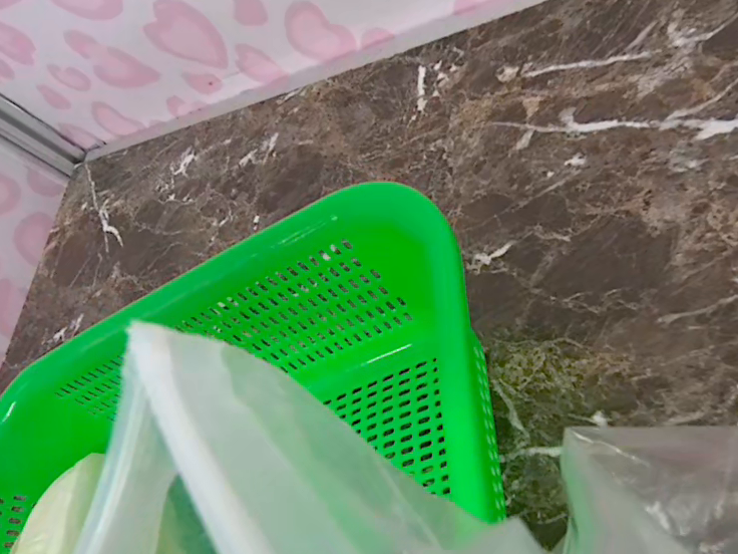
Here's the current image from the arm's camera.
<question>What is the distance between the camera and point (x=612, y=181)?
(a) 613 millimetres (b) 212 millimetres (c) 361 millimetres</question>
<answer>c</answer>
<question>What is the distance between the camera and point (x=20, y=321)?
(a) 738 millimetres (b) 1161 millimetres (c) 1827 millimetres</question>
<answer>a</answer>
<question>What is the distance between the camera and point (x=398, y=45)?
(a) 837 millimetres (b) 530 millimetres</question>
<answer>b</answer>
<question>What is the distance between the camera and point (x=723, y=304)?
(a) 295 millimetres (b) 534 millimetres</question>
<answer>a</answer>
